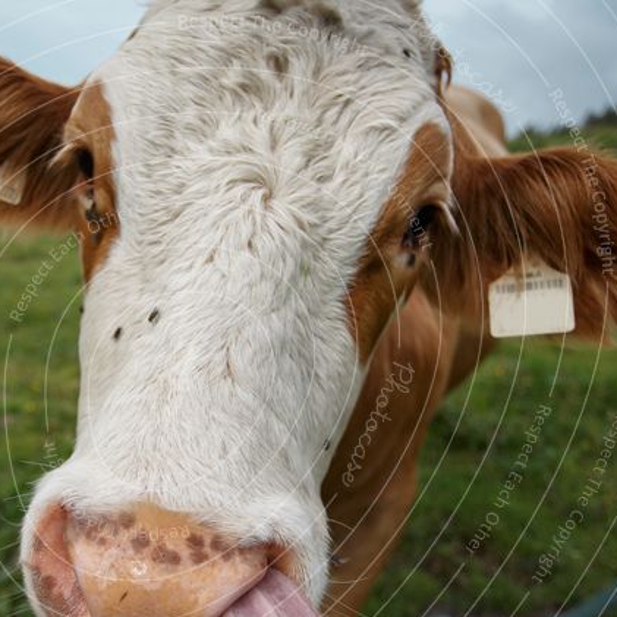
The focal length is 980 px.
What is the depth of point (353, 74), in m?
0.523
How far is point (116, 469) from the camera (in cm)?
43.7
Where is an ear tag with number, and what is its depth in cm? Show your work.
Position in the image: (531, 302)
Opposite edges: (490, 311), (572, 293)
Apparent size = √((572 − 490)² + (311 − 293)²) = 84 px
Real size ≈ 5.5 cm
Depth = focal length × real size / apparent size = 980 × 5.5 / 84 = 64.2 cm
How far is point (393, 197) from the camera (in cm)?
52.0
